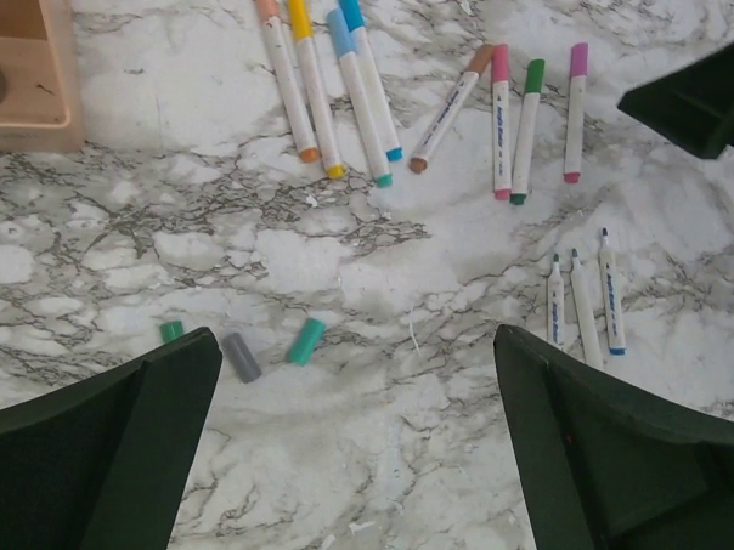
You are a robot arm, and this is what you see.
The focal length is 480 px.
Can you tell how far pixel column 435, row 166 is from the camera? 35.5 cm
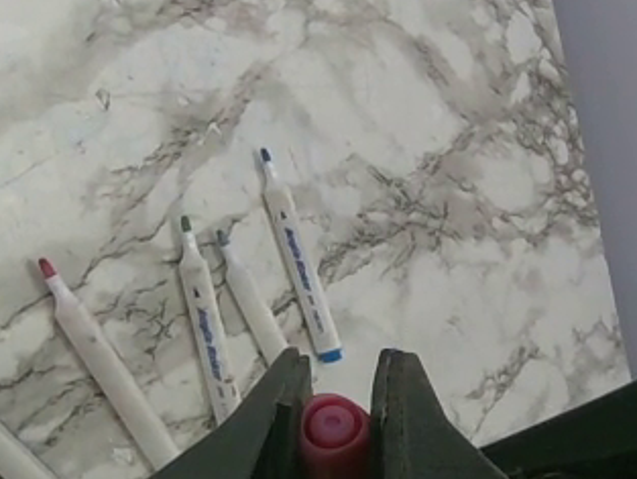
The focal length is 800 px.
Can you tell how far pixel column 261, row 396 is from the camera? 11.6 cm
